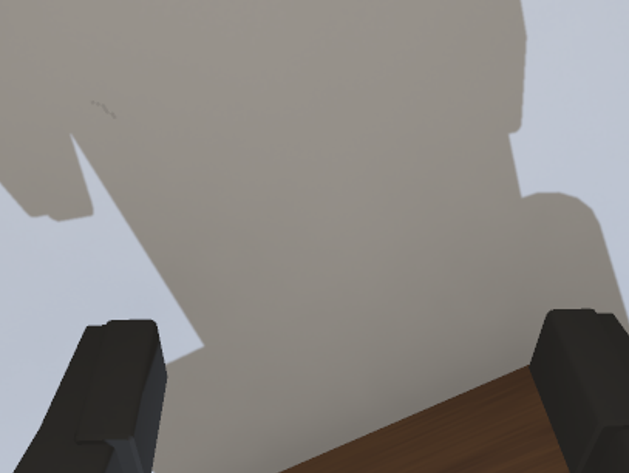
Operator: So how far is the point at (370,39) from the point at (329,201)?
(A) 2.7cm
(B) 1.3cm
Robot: A
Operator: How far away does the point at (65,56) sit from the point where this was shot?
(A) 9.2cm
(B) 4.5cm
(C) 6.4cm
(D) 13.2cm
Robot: A
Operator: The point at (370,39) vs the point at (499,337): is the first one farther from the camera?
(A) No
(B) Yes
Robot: A
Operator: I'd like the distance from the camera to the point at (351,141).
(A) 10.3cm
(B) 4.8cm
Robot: A
